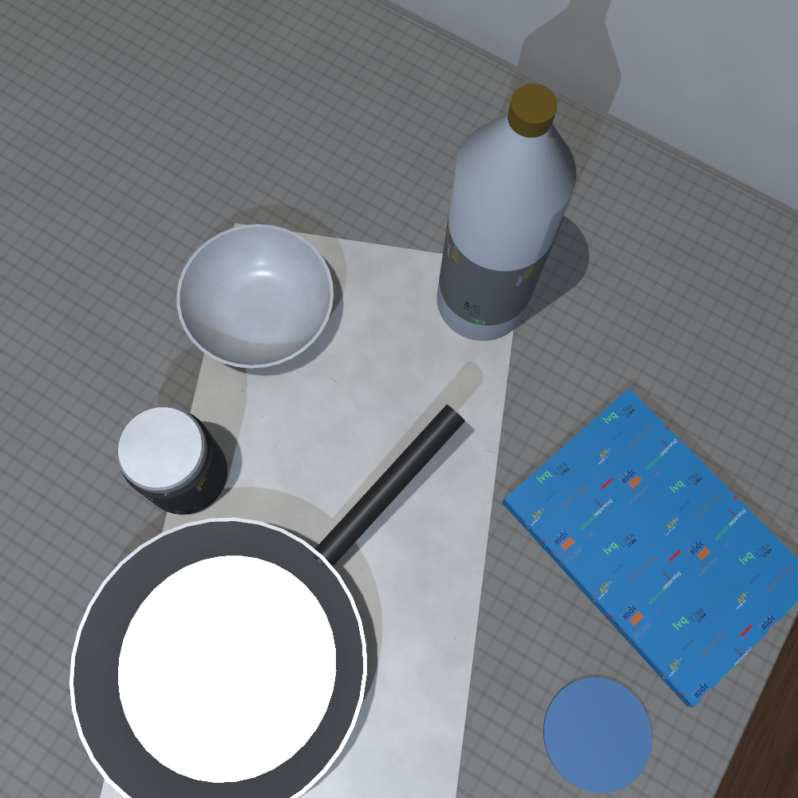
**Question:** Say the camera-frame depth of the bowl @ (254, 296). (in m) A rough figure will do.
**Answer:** About 0.85 metres

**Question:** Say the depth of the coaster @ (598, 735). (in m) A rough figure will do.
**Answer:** About 0.74 metres

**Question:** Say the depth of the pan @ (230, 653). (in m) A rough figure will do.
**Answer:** About 0.76 metres

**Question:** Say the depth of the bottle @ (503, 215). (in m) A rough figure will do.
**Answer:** About 0.62 metres

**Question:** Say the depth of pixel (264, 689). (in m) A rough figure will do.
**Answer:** About 0.75 metres

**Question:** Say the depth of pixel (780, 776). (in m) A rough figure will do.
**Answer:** About 1.01 metres

